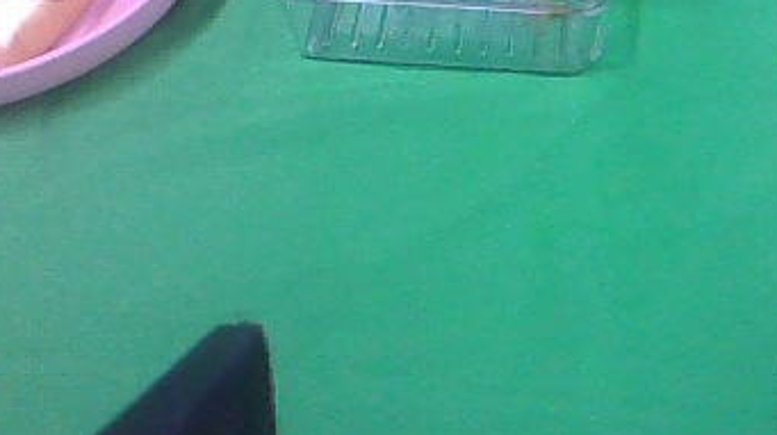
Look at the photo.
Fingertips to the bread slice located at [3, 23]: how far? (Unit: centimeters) 38.8cm
